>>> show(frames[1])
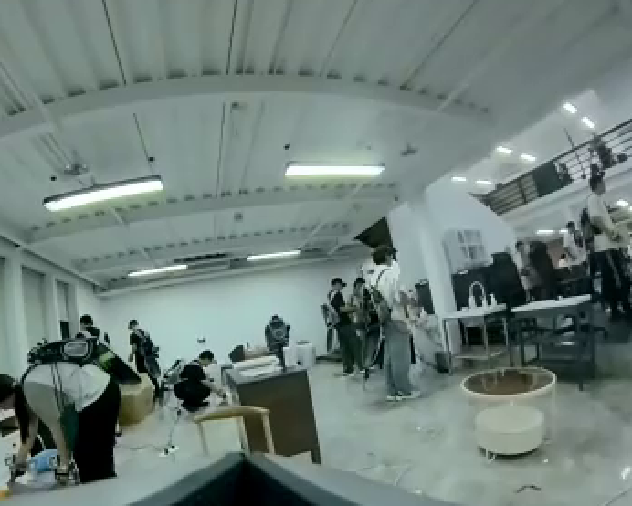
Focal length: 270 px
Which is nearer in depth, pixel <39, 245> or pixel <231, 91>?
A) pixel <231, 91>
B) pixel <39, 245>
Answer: A) pixel <231, 91>
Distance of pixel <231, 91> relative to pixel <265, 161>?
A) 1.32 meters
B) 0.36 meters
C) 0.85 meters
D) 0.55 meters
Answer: A) 1.32 meters
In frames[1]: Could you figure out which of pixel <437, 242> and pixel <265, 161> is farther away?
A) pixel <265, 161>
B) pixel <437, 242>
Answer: B) pixel <437, 242>
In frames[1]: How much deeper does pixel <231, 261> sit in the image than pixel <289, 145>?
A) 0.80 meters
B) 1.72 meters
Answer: B) 1.72 meters
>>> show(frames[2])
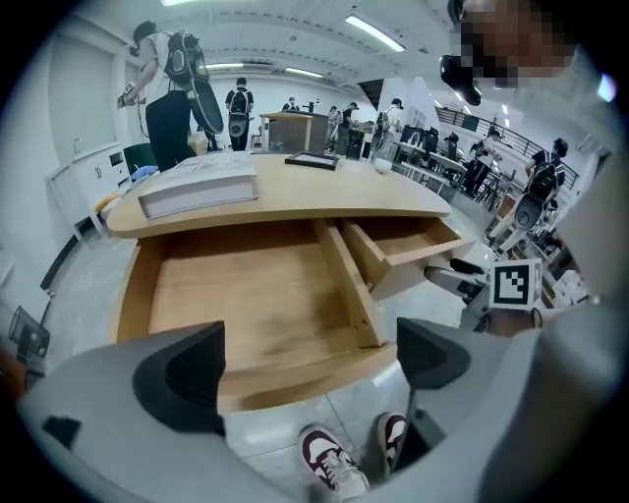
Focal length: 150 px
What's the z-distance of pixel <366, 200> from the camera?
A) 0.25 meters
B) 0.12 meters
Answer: A) 0.25 meters
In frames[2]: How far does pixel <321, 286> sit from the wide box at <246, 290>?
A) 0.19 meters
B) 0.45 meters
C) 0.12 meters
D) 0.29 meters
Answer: C) 0.12 meters
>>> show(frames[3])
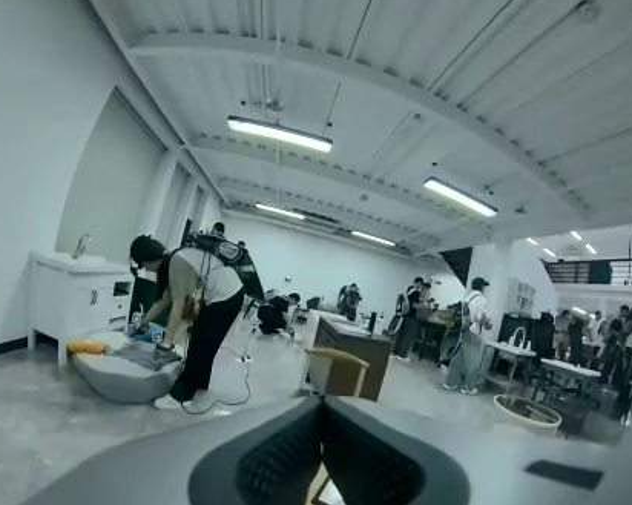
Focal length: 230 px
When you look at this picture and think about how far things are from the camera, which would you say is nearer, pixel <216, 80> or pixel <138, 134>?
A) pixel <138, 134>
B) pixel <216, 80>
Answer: B) pixel <216, 80>
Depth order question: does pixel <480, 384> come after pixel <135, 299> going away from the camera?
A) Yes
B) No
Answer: A) Yes
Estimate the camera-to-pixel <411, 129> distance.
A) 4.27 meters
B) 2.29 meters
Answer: B) 2.29 meters
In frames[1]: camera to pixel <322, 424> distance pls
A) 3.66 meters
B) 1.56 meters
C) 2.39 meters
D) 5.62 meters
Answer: C) 2.39 meters
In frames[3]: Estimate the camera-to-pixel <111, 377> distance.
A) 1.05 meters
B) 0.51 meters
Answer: A) 1.05 meters
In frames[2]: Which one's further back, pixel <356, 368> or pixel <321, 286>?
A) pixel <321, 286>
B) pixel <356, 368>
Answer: A) pixel <321, 286>
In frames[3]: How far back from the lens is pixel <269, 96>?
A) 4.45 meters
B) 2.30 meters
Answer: B) 2.30 meters
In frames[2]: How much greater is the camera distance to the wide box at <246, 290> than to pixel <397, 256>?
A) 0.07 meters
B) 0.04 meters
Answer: B) 0.04 meters
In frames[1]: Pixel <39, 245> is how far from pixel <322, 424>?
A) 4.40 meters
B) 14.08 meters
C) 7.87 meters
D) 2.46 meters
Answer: A) 4.40 meters
